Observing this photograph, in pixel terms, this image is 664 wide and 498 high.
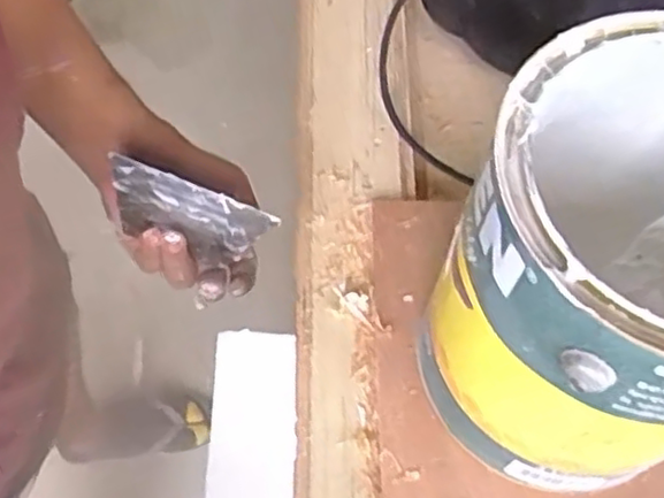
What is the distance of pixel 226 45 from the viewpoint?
7.474 ft

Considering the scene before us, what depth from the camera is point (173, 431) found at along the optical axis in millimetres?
1342

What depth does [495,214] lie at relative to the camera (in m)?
0.304

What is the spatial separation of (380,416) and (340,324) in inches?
2.67

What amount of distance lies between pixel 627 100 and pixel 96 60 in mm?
325

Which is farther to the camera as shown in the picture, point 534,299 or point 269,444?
point 269,444

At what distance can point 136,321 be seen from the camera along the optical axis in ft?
4.676

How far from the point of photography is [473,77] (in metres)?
0.650

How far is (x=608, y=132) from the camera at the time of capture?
42.7cm

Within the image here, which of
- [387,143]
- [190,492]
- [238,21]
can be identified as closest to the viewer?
[387,143]

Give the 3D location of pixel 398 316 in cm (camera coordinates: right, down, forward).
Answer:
(4.2, 4.4, 48.9)

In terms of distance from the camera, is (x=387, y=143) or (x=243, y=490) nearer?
(x=243, y=490)

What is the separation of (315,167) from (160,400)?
92.0 centimetres

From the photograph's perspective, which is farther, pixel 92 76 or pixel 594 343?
pixel 92 76

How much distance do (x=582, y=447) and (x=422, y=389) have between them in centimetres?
12.2

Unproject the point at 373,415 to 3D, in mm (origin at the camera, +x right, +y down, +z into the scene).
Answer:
(25, 102, 462)

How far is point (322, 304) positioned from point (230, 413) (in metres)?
0.094

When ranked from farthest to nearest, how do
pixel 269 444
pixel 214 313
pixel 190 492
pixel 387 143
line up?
pixel 214 313
pixel 190 492
pixel 387 143
pixel 269 444

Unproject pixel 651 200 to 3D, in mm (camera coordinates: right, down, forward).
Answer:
(185, -28, 448)

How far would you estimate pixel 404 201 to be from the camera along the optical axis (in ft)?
1.762

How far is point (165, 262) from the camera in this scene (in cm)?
53.1

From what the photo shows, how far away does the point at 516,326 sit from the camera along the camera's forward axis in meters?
0.318

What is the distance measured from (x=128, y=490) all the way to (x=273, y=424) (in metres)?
0.938
